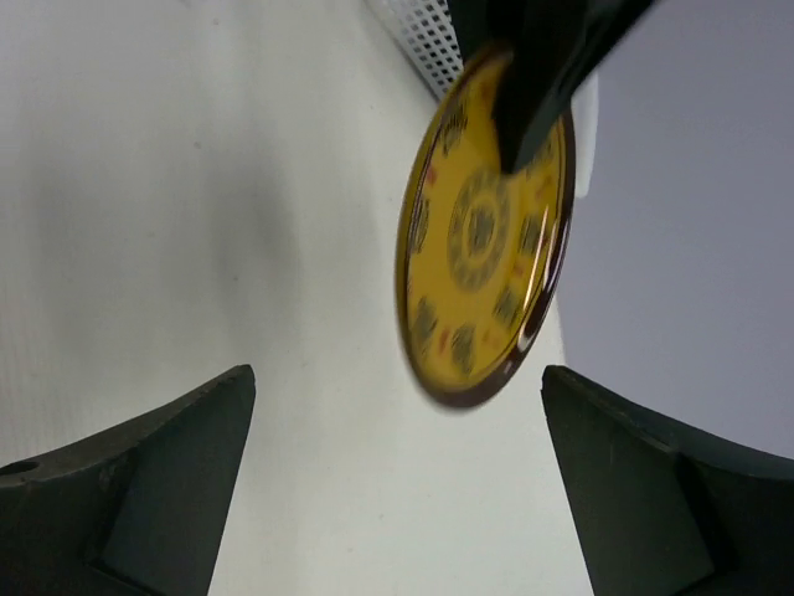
In which lateral direction, left or right, does the mustard-patterned round plate at pixel <484, 232> sit relative to the gripper? Answer in a sentence.

The mustard-patterned round plate at pixel <484, 232> lies to the gripper's right.

Along the viewing direction, how far away is the mustard-patterned round plate at pixel <484, 232>? Answer in a sentence.

The camera sees the mustard-patterned round plate at pixel <484, 232> at a depth of 22.4 cm.

